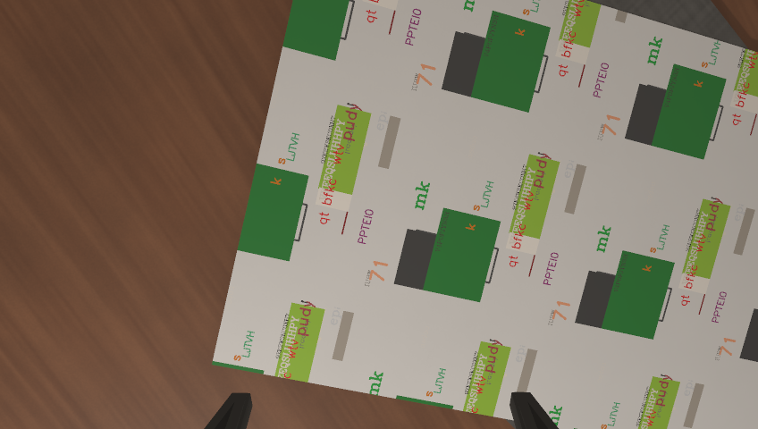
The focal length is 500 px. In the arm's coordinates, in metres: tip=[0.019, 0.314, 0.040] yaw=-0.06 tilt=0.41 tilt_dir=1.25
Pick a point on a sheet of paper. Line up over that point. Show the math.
Sheet of paper: pixel (506, 214)
Where the gripper would land: (356, 298)
Error right in the image ≈ 0.074 m
Error up in the image ≈ 0.039 m
Image right, in the arm's axes = (cos(yaw), sin(yaw)) = (cos(-0.06), sin(-0.06)) = (0.998, -0.060)
Image up, in the arm's axes = (-sin(yaw), cos(yaw)) = (0.060, 0.998)
Move = error right * image right + error up * image up = 0.074 * (0.998, -0.060) + 0.039 * (0.060, 0.998) = (0.076, 0.034) m
Target = tip + move = (0.019, 0.314) + (0.076, 0.034) = (0.095, 0.348) m
Length of the move = sqrt(0.076^2 + 0.034^2) = 0.083 m
Lined up before moving (within 0.02 m)? 0.083 >= 0.02, so no
